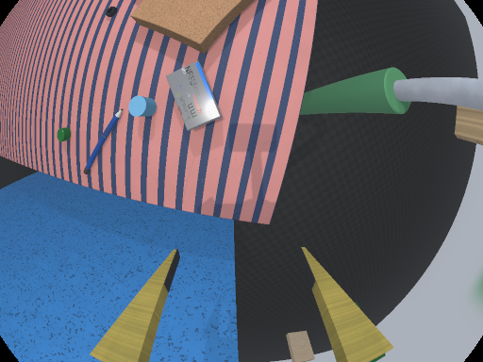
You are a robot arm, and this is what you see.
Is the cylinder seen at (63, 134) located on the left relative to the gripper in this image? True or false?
True
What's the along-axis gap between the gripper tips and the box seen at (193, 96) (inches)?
4.6 inches
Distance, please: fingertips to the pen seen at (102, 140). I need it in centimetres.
27.0 centimetres
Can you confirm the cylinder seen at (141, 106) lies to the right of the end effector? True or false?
False
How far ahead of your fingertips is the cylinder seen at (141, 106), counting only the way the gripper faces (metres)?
0.115 metres
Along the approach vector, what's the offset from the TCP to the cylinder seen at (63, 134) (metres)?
0.124 metres
